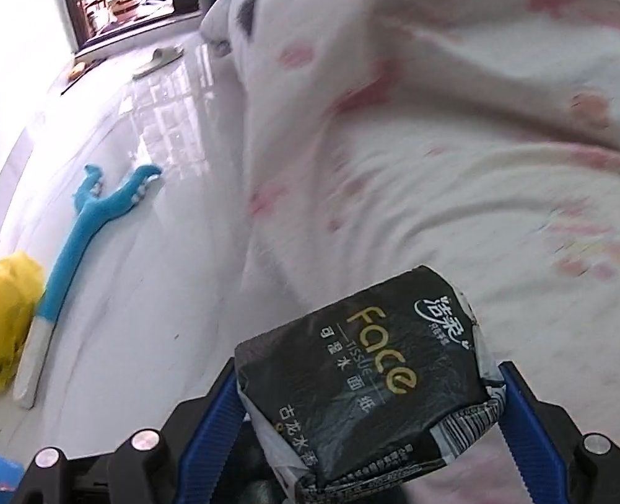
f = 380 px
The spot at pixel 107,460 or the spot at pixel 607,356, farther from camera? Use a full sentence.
Depth comparison of the spot at pixel 107,460 and the spot at pixel 607,356: the farther is the spot at pixel 607,356.
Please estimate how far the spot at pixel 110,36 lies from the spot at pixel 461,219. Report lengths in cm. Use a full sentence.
Taking depth into account, the spot at pixel 110,36 and the spot at pixel 461,219 are 230 cm apart.
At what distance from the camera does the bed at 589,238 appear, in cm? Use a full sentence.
From the lens, the bed at 589,238 is about 15 cm away.
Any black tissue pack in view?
Yes
